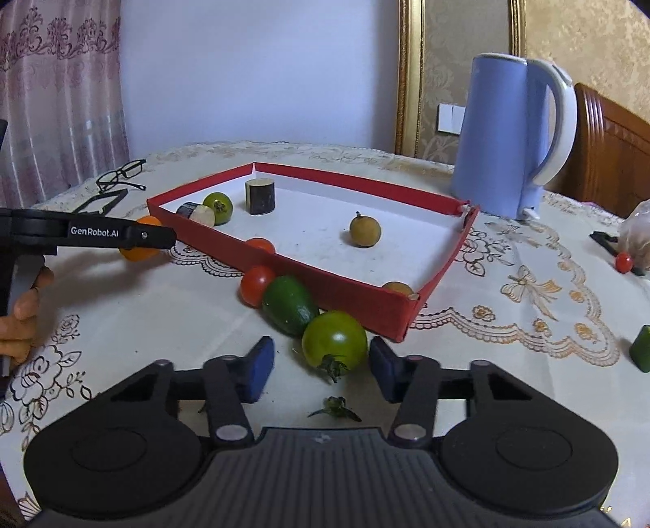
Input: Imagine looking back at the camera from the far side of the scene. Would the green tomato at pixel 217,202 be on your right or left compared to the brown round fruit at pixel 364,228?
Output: right
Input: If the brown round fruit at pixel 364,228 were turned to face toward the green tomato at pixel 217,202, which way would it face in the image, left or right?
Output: left
